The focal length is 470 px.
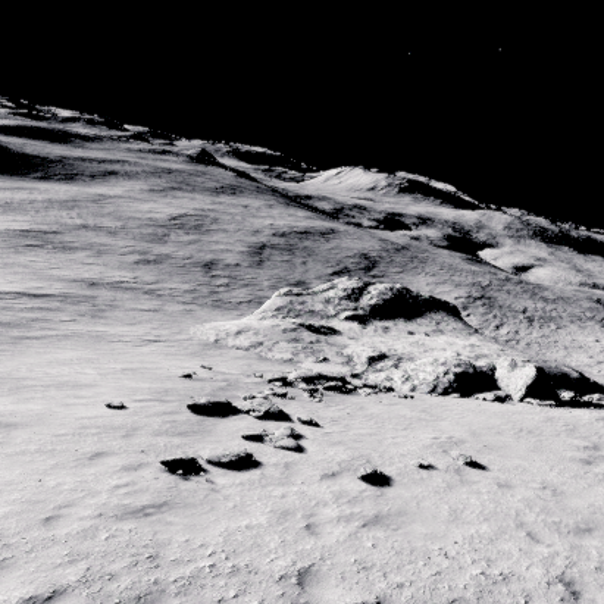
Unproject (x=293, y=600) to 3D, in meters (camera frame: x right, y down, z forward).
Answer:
(-0.11, 3.95, 5.85)

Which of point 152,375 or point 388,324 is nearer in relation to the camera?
point 152,375

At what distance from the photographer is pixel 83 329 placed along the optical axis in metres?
26.9

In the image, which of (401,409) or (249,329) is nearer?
(401,409)

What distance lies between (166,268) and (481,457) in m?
49.8

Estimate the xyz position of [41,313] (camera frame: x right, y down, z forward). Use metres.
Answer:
(-15.40, 0.91, 29.41)

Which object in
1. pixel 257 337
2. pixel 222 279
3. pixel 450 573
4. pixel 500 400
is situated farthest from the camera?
pixel 222 279

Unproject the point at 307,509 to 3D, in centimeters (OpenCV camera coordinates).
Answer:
(12, 387, 837)

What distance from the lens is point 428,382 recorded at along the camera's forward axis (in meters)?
23.1

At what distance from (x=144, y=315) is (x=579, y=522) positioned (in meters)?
31.3

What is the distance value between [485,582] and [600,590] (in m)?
1.86

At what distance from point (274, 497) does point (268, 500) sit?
0.17 metres

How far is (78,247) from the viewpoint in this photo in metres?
59.4

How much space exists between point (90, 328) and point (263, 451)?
1979cm

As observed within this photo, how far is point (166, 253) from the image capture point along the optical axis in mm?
64391

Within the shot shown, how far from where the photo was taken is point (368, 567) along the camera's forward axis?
6.65 metres

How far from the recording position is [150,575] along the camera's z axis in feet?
20.2

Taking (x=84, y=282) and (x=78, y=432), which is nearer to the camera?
(x=78, y=432)

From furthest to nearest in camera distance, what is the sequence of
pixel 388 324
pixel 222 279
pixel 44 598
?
pixel 222 279 > pixel 388 324 > pixel 44 598

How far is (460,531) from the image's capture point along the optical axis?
7.96 m

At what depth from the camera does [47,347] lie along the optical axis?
2175cm

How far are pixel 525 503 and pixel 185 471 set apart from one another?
7.27 m

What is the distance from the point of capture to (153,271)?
178ft
